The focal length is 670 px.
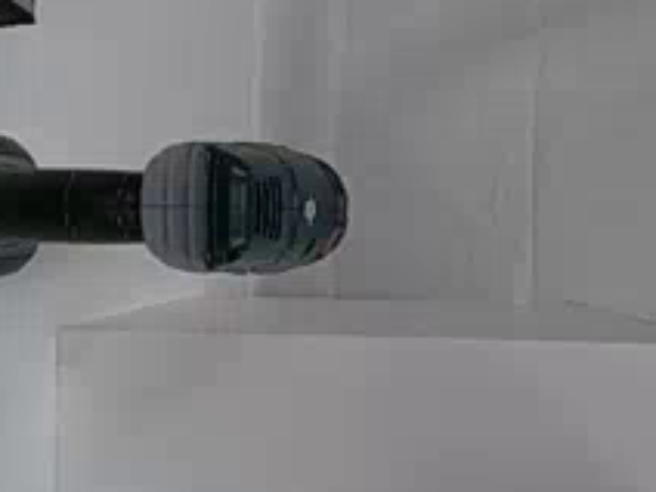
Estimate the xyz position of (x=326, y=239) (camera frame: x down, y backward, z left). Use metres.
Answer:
(-0.002, -0.261, 0.000)

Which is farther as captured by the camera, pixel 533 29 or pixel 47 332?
pixel 533 29

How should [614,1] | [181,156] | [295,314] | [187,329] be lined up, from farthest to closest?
[614,1] → [295,314] → [187,329] → [181,156]

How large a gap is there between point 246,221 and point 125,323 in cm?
25.6

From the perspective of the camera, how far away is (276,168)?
22.7cm

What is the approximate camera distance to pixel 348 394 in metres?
0.383

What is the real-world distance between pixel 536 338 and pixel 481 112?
62.6cm

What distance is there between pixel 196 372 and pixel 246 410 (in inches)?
1.42

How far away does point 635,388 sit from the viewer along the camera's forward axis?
0.367 metres

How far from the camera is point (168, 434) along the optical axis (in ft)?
1.284

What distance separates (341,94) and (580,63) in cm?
34.1

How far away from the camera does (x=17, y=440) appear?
14.11 inches

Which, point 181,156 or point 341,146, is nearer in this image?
point 181,156

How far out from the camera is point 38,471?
38.1cm

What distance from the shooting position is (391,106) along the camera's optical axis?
3.145 ft

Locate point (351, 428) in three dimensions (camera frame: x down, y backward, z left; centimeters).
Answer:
(10.5, -38.2, -1.4)

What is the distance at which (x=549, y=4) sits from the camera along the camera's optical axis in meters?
0.948

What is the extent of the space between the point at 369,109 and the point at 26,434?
701mm

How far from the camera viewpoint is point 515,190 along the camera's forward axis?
941 mm

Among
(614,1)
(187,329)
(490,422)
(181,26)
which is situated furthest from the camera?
(614,1)

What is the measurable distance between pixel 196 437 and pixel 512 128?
27.87 inches

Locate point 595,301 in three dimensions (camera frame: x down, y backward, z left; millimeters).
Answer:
(79, -927, -378)

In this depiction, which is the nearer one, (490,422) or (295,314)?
(490,422)
